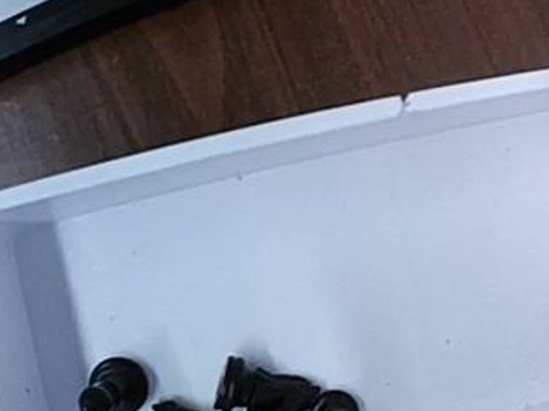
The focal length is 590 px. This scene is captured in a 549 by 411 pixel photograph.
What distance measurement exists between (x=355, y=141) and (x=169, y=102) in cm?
6.4

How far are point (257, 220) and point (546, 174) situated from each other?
0.103m

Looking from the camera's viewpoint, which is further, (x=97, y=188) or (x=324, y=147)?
(x=324, y=147)

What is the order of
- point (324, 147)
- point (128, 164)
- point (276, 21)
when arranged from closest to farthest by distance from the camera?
point (128, 164)
point (324, 147)
point (276, 21)

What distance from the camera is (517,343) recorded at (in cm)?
18.4

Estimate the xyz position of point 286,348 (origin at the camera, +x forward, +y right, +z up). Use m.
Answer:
(0.182, 0.004, -0.045)

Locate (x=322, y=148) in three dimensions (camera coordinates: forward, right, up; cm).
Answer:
(17.7, 1.5, 1.7)

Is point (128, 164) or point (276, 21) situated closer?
point (128, 164)

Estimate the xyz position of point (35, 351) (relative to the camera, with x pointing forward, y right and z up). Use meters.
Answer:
(0.178, -0.079, -0.048)

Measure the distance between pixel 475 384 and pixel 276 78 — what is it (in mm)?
122

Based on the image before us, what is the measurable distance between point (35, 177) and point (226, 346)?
0.287ft

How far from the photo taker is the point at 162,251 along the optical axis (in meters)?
0.185

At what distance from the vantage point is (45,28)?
0.181 m

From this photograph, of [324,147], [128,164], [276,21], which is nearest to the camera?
[128,164]

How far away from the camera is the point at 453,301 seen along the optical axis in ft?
0.607

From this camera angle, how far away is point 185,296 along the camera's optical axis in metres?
0.183

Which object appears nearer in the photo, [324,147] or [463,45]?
[324,147]

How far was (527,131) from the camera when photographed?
19.2 cm

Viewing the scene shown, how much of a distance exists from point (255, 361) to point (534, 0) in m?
0.169

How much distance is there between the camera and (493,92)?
0.507ft

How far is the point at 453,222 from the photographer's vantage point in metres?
0.188

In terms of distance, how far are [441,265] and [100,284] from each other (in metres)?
0.112

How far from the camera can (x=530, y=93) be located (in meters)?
0.160
